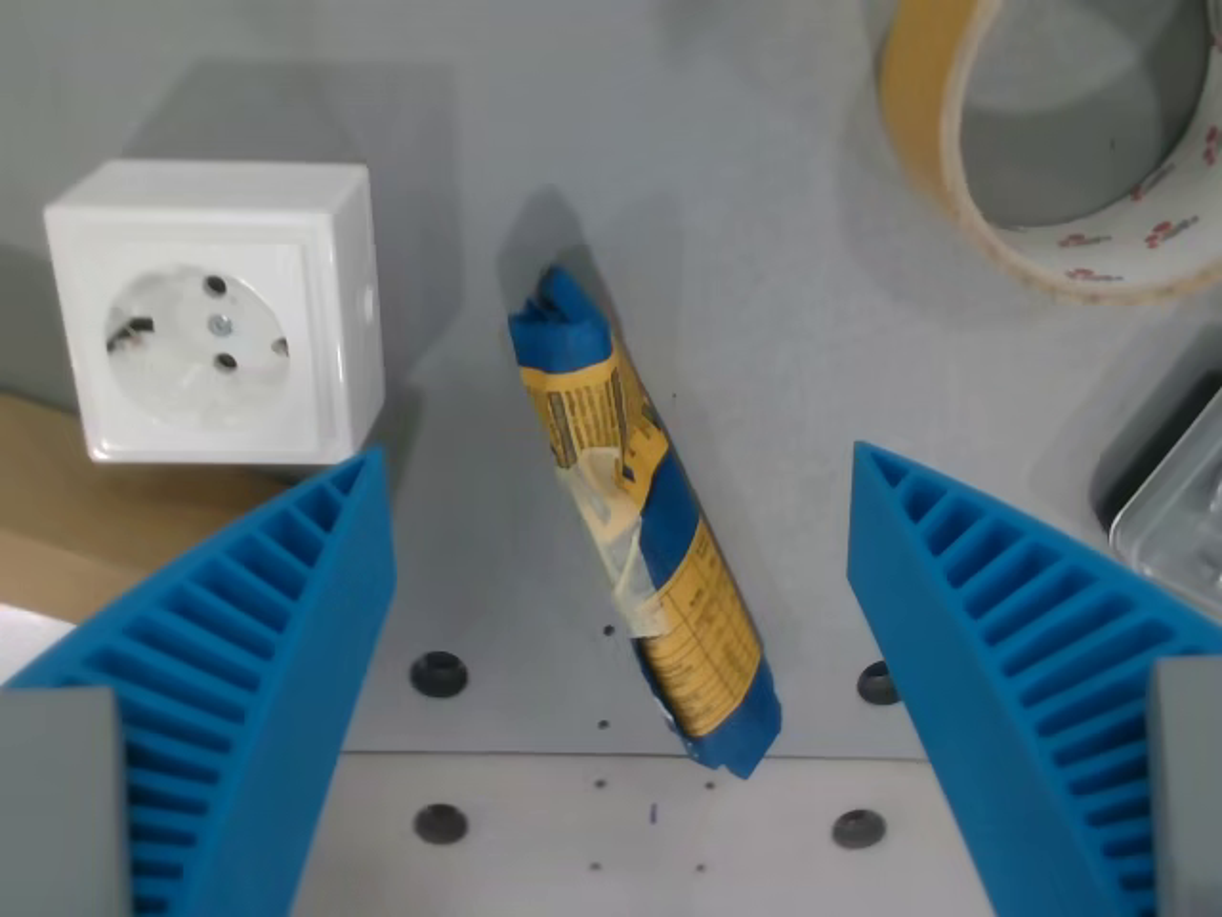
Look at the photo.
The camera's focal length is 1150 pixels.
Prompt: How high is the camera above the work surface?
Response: 29.1 cm

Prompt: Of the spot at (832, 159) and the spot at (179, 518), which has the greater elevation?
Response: The spot at (179, 518)

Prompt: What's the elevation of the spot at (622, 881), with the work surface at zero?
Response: 0.0 cm

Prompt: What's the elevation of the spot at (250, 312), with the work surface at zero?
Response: 3.6 cm

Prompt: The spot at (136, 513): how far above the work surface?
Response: 3.4 cm

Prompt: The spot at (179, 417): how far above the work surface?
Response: 4.5 cm

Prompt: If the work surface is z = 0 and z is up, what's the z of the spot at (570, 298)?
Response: 1.9 cm

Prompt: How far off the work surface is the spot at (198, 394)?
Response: 3.9 cm

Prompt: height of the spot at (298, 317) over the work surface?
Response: 4.8 cm

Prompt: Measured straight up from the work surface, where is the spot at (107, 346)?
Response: 4.6 cm

